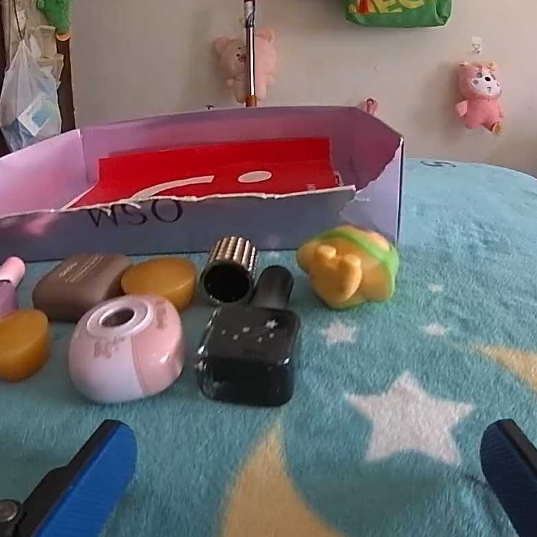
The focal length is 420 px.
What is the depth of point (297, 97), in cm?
122.3
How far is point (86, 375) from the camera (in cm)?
12.6
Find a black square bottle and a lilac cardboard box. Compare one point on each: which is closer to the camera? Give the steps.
Black square bottle: at (243, 364), depth: about 13.0 cm
Lilac cardboard box: at (13, 201), depth: about 28.9 cm
Depths: 13.0 < 28.9
Closer to the camera: black square bottle
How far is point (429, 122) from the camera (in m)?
1.25
